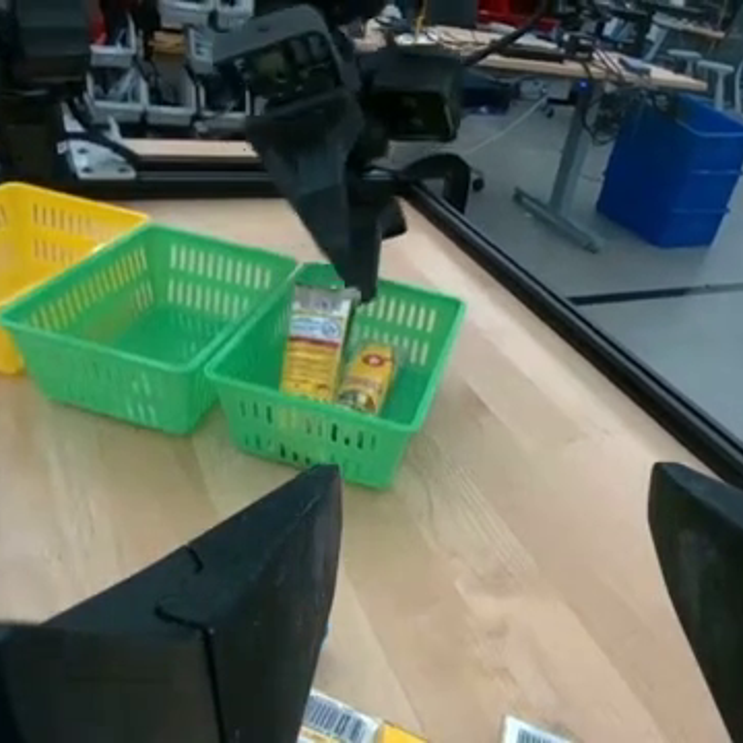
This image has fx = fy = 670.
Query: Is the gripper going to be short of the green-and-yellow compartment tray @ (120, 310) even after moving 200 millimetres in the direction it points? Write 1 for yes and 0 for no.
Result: 1
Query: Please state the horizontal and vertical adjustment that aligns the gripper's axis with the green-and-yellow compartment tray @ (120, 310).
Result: Left: 217 millimetres and down: 58 millimetres.
